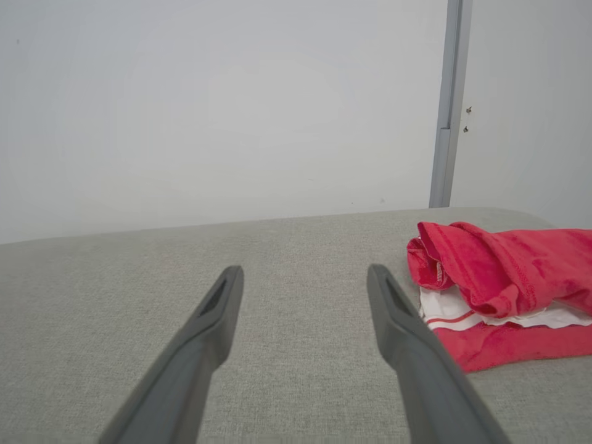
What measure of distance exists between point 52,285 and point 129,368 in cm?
21.5

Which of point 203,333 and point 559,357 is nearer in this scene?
point 203,333

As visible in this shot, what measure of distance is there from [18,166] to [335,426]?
832 millimetres

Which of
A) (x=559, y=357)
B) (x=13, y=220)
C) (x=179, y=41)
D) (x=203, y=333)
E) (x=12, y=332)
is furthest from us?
(x=13, y=220)

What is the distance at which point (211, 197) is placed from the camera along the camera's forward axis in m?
0.681

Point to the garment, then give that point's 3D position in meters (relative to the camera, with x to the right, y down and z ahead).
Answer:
(533, 283), at (0.177, 0.046, 0.222)

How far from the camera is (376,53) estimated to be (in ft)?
1.789

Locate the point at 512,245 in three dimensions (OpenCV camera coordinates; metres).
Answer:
(0.192, 0.021, 0.266)

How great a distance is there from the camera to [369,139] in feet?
2.020

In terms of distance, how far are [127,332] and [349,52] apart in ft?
1.806

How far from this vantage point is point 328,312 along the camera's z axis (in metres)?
0.277

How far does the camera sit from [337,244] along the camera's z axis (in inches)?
15.23

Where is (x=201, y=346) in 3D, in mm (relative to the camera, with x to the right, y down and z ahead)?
(-23, 30, 73)

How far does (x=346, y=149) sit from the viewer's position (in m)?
0.627

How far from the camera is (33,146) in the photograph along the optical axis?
635mm

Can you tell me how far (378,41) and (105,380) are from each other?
61.6cm

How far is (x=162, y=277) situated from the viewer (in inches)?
14.00
